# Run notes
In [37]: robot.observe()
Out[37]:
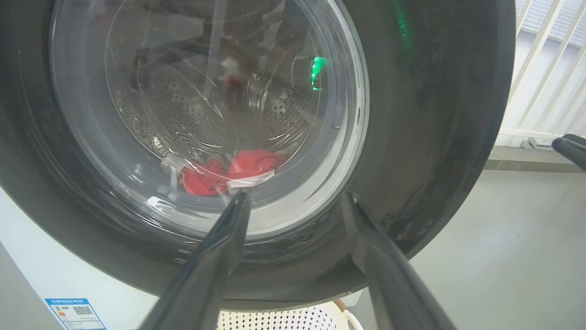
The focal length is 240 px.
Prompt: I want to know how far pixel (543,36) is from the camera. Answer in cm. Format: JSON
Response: {"answer_cm": 113}

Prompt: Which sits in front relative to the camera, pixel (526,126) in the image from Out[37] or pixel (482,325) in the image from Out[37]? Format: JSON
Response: {"answer": "pixel (482,325) in the image from Out[37]"}

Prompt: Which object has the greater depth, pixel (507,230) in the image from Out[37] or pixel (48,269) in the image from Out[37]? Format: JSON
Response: {"answer": "pixel (507,230) in the image from Out[37]"}

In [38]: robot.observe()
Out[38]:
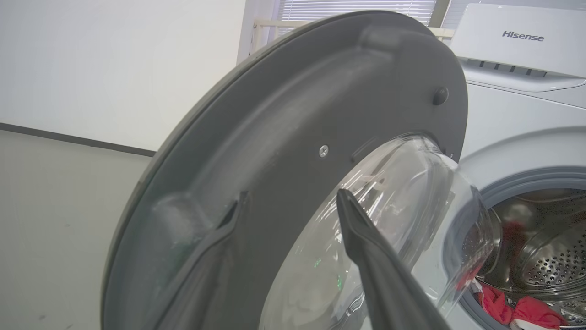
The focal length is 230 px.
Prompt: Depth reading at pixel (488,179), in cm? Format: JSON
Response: {"answer_cm": 38}

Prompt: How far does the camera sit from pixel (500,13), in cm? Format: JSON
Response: {"answer_cm": 33}

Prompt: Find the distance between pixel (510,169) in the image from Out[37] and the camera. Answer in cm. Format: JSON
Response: {"answer_cm": 136}

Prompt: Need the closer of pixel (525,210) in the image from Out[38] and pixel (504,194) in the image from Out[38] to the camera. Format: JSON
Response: {"answer": "pixel (504,194) in the image from Out[38]"}

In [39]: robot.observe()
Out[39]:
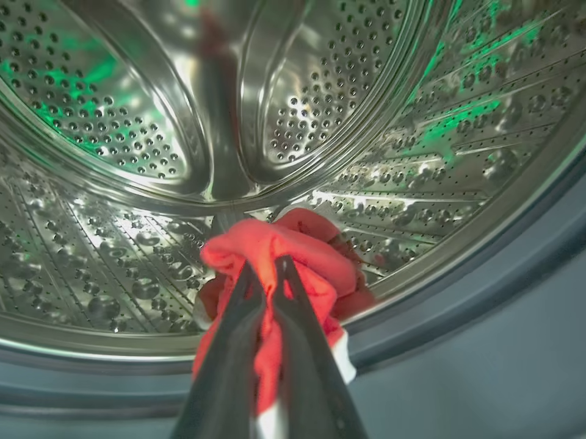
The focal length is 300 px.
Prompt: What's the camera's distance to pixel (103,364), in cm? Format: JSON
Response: {"answer_cm": 15}

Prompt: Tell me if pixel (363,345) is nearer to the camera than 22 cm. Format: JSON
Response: {"answer": true}

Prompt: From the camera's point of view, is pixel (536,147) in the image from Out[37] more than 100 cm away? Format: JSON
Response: {"answer": true}

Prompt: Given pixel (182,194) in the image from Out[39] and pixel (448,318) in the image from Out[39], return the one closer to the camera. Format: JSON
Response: {"answer": "pixel (448,318) in the image from Out[39]"}

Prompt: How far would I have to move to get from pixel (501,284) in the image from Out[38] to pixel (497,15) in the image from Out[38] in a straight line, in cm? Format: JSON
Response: {"answer_cm": 72}

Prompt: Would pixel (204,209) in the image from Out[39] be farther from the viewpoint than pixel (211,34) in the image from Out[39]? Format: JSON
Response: {"answer": true}

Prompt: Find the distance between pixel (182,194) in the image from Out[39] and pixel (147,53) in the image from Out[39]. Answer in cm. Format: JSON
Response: {"answer_cm": 16}

